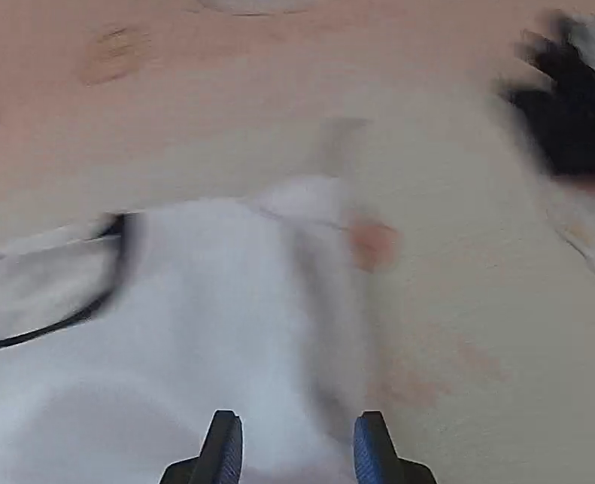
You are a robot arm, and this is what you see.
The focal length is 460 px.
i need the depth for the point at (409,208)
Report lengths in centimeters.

Approximately 27.8 cm.

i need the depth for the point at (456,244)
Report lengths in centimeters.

Approximately 25.5 cm.

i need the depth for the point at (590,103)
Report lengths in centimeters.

Approximately 29.4 cm.

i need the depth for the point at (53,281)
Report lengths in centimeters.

Approximately 28.6 cm.

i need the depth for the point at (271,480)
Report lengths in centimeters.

Approximately 18.0 cm.

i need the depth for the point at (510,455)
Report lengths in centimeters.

Approximately 17.5 cm.

